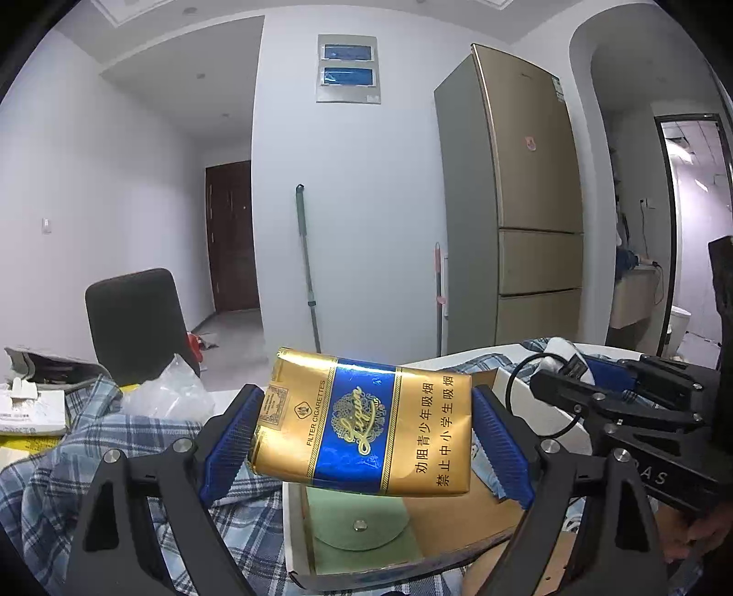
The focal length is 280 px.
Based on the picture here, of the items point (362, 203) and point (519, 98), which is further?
point (362, 203)

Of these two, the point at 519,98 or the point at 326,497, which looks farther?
the point at 519,98

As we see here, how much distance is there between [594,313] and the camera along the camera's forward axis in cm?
118.2

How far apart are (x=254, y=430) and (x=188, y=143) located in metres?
3.89

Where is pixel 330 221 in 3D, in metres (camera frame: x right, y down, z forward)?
(-0.166, -0.409, 1.253)

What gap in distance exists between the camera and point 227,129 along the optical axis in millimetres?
2634

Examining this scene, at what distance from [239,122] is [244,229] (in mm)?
1477

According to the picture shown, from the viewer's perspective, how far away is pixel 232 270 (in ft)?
11.81

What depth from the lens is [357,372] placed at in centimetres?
11.3

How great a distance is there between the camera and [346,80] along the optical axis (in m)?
1.08

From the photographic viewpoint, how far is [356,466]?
0.09 metres

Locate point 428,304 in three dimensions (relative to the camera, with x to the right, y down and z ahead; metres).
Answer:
(0.322, -0.028, 1.435)

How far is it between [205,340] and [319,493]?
2.96m

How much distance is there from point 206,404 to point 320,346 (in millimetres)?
1083

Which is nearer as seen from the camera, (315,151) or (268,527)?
(268,527)

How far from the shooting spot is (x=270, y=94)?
103.4cm

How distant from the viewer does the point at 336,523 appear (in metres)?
0.15

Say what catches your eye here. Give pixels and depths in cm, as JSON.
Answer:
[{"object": "cigarette pack", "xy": [361, 422], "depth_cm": 10.1}, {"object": "fridge", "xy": [526, 192], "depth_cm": 87.3}]
